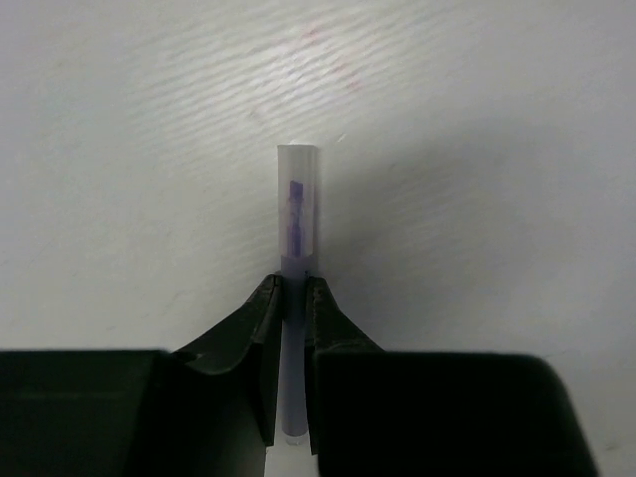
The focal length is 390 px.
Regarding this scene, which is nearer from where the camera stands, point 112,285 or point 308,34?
point 308,34

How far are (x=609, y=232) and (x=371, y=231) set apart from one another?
0.09 m

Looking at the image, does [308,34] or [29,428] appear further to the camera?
[308,34]

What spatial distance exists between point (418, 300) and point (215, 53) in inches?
4.47

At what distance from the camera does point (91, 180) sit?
14.2cm

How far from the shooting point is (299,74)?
131 mm

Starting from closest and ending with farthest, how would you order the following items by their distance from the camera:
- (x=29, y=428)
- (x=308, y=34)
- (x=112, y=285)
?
(x=29, y=428) → (x=308, y=34) → (x=112, y=285)

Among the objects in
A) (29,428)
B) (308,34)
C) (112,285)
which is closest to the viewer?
(29,428)

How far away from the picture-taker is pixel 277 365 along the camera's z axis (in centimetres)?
12.3

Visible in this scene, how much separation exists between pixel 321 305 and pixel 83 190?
10.1cm

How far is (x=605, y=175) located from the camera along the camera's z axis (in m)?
0.14

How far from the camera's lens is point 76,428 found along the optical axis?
3.0 centimetres

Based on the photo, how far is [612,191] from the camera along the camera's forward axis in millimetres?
137

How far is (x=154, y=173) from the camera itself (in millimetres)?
141

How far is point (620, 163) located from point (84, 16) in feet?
0.62

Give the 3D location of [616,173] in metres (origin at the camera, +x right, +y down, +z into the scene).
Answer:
(0.103, -0.022, 0.136)

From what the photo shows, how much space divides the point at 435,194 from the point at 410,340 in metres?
0.06

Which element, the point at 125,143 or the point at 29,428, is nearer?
the point at 29,428

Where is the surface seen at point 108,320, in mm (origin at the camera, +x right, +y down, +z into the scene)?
(-85, 33, 156)

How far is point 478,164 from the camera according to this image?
0.14 m

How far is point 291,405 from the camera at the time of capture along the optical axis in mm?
153

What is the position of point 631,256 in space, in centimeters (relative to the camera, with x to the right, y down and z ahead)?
(11.3, 0.7, 14.2)

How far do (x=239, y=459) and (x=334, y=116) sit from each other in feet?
0.35
